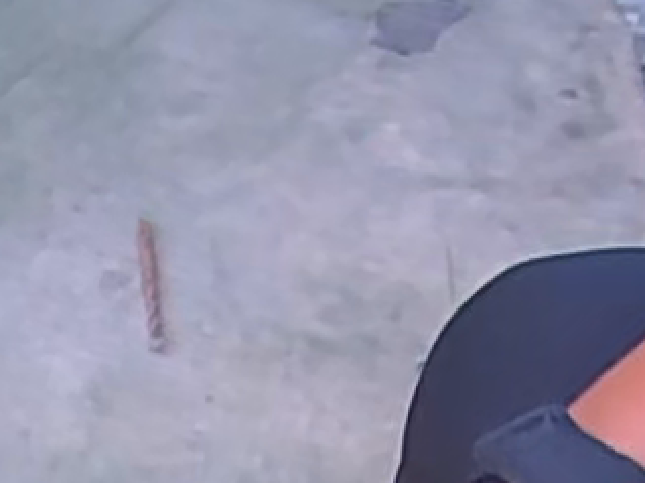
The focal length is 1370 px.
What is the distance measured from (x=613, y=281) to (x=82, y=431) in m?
0.575

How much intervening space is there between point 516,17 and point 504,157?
0.203 m

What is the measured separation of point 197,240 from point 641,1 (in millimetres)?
553

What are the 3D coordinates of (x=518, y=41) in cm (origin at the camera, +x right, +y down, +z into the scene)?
(17.9, -18.4, 129.9)

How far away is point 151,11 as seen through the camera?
122.6 cm

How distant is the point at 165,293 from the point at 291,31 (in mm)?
349

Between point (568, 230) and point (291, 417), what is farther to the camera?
point (568, 230)

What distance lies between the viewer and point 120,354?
0.954 m

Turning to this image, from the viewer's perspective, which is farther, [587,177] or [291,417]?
[587,177]

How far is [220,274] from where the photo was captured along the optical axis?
1015mm

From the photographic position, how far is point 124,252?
3.345 feet

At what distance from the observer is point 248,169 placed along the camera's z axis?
3.603 feet

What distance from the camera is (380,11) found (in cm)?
128.6

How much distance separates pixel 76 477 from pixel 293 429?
0.490 feet

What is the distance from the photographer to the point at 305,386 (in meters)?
0.945

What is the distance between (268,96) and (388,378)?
1.022ft

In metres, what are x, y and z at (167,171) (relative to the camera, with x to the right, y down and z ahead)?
(-0.124, -0.056, 1.089)

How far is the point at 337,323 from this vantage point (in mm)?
1001

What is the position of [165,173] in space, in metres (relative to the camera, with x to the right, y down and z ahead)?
(-0.125, -0.054, 1.085)

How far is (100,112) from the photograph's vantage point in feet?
3.738
